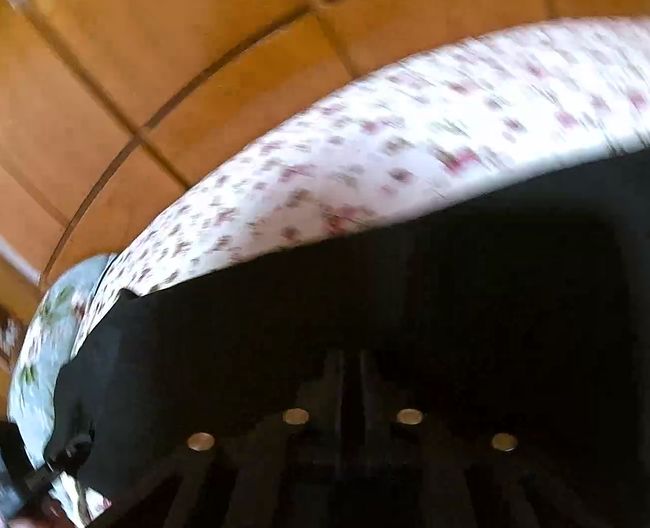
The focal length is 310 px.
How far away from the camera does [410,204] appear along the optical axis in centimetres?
19.5

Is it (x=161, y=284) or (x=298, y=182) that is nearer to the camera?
(x=298, y=182)

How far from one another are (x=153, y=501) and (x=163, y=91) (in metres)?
0.562

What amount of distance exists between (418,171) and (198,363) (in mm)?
201

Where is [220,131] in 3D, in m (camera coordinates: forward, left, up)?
(0.482, 0.187, 0.234)

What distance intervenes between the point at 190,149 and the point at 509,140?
20.36 inches

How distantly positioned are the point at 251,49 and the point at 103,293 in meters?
0.542

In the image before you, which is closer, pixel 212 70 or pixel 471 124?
pixel 471 124

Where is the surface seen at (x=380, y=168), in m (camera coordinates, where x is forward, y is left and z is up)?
(0.235, -0.043, 0.077)

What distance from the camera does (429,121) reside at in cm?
23.7

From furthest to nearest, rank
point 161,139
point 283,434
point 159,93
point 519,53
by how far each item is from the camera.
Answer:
point 161,139 > point 159,93 > point 519,53 > point 283,434

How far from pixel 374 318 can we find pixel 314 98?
0.433 meters

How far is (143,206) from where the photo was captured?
58.5 cm

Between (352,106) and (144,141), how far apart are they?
40.6 cm

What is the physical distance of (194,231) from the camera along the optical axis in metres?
0.379

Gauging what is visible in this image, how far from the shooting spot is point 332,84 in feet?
1.408

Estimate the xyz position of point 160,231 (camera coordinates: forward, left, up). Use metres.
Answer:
(0.475, 0.287, 0.058)

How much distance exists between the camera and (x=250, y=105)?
451 mm

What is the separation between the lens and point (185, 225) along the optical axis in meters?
0.416

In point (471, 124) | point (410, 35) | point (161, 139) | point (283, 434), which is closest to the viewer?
point (283, 434)

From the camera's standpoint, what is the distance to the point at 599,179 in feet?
0.389

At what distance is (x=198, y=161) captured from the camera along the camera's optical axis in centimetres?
52.2

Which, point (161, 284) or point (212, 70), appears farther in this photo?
point (212, 70)
